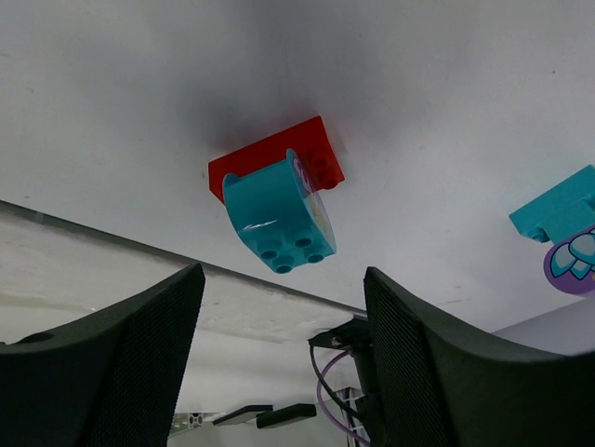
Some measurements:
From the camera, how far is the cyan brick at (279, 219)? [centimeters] 14.7cm
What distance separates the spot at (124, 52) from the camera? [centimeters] 13.7cm
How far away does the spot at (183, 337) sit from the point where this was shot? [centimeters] 12.6cm
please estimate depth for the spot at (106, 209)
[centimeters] 20.6cm
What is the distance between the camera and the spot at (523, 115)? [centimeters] 20.0cm
